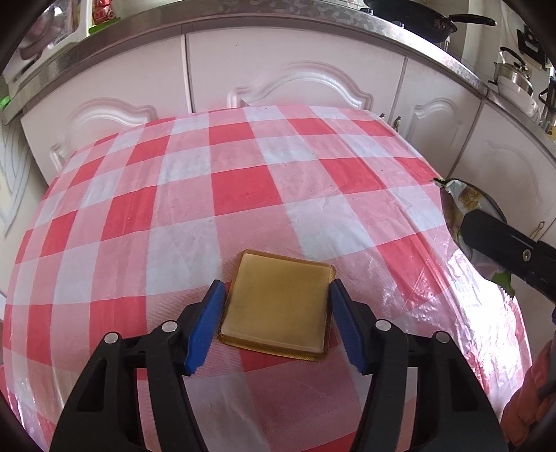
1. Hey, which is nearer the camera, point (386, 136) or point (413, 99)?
That would be point (386, 136).
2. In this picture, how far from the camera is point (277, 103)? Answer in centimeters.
I'd say 32.7 centimetres.
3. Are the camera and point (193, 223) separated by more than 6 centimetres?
yes
